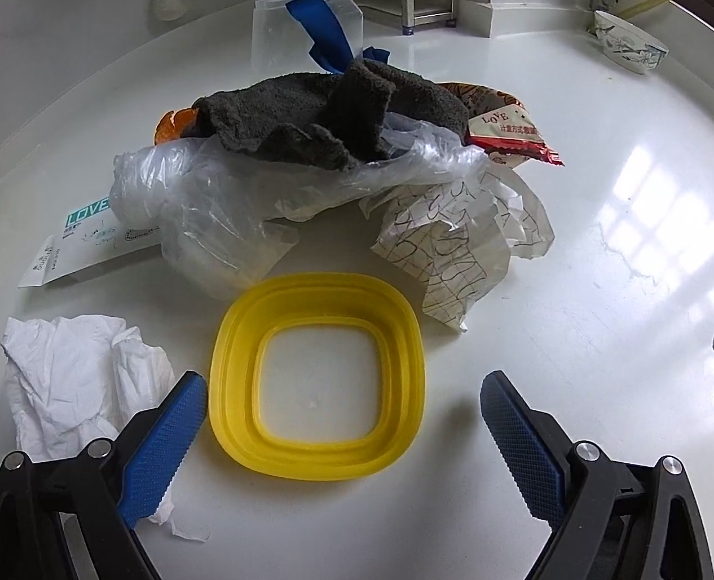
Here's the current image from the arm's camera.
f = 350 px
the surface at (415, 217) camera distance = 11.4 centimetres
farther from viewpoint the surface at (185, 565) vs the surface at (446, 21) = the surface at (446, 21)
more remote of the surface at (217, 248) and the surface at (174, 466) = the surface at (217, 248)
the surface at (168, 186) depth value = 11.0 centimetres
